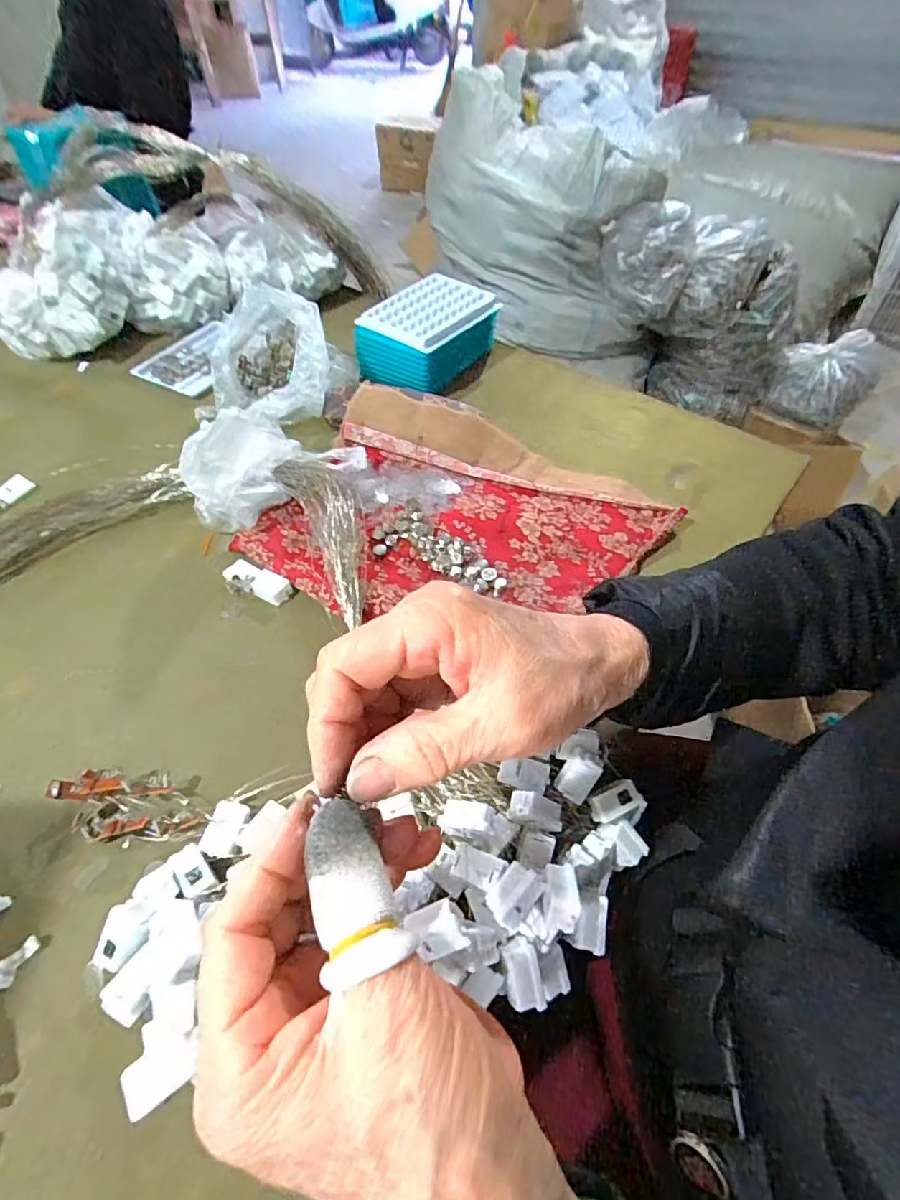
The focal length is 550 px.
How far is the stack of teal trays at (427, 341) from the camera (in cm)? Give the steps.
Edge pixels: (353, 334), (494, 334)
Real size ≈ 14.9 cm
Size in the image = 494 - 353 = 141 px
Distance = focal length · real size / size in the image = 550 · 14.9 / 141 = 58.1 cm
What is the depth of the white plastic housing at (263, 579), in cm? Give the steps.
Edge pixels: (225, 568), (291, 597)
Real size ≈ 5.4 cm
Size in the image = √((291 - 225)² + (597 - 568)²) = 72 px
Distance = focal length · real size / size in the image = 550 · 5.4 / 72 = 41.2 cm
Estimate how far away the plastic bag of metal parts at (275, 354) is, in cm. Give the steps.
Edge pixels: (212, 368), (357, 368)
Real size ≈ 13.8 cm
Size in the image = 357 - 212 = 145 px
Distance = focal length · real size / size in the image = 550 · 13.8 / 145 = 52.3 cm
